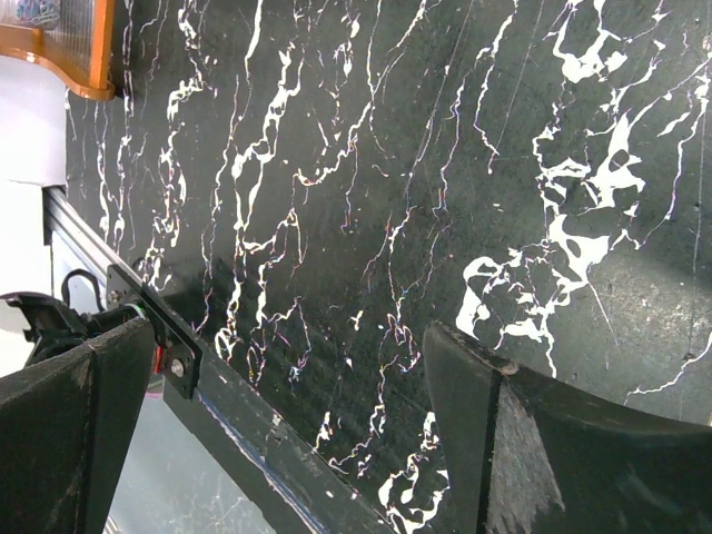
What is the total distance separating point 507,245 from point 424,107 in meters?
0.089

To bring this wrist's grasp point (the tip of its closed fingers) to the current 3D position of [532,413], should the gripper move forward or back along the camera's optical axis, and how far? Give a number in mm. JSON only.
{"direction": "back", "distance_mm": 66}

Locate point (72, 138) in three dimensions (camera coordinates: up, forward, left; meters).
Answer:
(0.165, 0.584, 0.362)

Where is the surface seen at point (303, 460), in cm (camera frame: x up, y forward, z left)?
(-16.5, 40.6, 4.6)

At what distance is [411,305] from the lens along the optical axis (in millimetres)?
305

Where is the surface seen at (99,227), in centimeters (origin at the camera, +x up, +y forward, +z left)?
(5.0, 58.1, 32.4)

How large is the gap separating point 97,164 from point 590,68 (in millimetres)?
532

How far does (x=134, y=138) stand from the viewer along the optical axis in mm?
485

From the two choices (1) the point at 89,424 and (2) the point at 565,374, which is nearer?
(1) the point at 89,424

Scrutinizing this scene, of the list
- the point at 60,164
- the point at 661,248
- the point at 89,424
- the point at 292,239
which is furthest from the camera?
the point at 60,164

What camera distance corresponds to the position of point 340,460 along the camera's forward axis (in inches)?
14.64

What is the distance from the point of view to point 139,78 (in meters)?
0.457

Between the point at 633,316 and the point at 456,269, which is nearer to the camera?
the point at 633,316

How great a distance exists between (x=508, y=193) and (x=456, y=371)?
157mm

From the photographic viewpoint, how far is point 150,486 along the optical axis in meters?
0.634

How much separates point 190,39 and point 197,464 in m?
0.441

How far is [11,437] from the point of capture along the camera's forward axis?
72mm

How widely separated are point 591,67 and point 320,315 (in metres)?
0.225

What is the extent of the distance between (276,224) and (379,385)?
14.3 cm

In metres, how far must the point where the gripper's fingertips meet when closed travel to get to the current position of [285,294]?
0.234

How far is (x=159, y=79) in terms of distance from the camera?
435mm

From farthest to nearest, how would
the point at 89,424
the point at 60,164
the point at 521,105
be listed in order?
the point at 60,164, the point at 521,105, the point at 89,424

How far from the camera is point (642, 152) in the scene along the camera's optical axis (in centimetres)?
21.6

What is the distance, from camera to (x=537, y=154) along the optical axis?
24.2 cm

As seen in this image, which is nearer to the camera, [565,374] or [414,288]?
[565,374]

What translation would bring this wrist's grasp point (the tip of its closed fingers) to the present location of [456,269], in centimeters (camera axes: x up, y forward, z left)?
(1.7, 13.3, -7.8)

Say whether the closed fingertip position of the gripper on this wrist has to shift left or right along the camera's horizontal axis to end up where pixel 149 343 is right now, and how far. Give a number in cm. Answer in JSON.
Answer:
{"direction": "left", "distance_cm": 4.0}
